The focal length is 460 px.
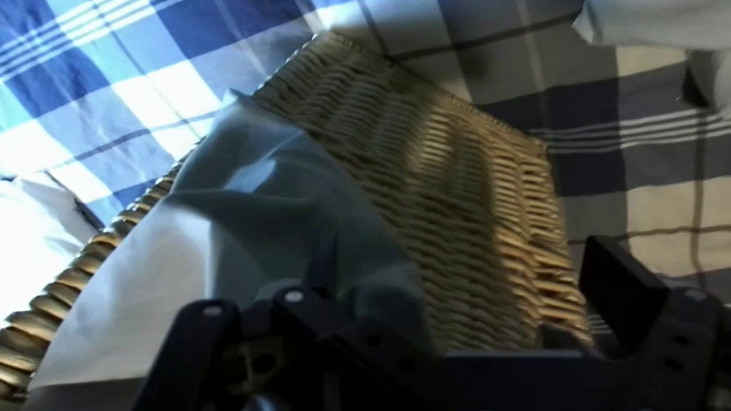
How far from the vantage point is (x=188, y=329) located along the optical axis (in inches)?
3.99

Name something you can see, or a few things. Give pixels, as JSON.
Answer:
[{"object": "cloth", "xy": [250, 184]}]

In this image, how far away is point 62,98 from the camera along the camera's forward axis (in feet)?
2.167

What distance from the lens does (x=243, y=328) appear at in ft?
0.363

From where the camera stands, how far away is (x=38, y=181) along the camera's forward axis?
0.805m

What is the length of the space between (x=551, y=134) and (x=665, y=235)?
21.7 cm

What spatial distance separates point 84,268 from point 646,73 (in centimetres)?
52.7

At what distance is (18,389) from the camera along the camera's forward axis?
178 millimetres

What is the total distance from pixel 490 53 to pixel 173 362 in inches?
19.16

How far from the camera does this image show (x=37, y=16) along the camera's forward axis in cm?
58.1

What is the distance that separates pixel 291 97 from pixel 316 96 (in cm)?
2.8

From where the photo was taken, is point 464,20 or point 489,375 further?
point 464,20

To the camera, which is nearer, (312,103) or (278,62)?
(312,103)

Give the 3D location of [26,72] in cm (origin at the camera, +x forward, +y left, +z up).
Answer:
(64.4, 47.5, 18.7)

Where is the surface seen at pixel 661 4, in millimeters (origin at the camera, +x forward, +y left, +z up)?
(389, -254, 172)

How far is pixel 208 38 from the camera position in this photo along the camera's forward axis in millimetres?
539

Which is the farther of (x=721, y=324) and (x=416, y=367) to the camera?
(x=721, y=324)

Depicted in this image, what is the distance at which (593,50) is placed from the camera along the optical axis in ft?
1.550
